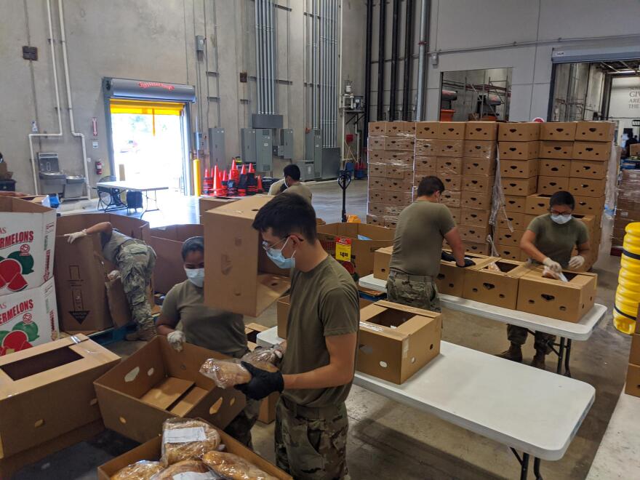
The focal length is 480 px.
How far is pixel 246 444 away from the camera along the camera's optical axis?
98.0 inches

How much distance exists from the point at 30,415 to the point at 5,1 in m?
9.34

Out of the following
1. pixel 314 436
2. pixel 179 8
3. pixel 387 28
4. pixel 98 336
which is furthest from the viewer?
pixel 387 28

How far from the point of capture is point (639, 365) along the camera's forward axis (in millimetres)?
2332

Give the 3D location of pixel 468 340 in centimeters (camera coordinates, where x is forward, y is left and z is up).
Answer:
(452, -141, -95)

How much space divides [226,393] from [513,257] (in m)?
5.01

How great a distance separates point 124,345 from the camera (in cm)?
421

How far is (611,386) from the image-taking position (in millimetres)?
3674

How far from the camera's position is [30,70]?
9.09 meters

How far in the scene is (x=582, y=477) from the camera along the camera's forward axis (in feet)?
8.81

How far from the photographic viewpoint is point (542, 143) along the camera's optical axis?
6.20 m

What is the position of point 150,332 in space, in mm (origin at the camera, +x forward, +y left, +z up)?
(4270, 1519, -833)

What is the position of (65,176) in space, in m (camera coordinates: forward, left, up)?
(9.57, 5.12, 1.28)

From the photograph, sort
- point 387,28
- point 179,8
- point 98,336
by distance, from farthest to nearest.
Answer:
point 387,28
point 179,8
point 98,336

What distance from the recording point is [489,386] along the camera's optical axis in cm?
219

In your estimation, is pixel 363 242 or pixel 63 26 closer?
pixel 363 242

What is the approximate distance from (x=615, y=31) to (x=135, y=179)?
1190 cm

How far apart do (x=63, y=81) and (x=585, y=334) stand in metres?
10.3

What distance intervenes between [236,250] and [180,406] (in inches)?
38.2

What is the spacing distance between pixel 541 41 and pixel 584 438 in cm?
1174

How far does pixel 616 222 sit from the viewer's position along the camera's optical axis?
292 inches

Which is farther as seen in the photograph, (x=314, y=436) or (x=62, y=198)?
(x=62, y=198)
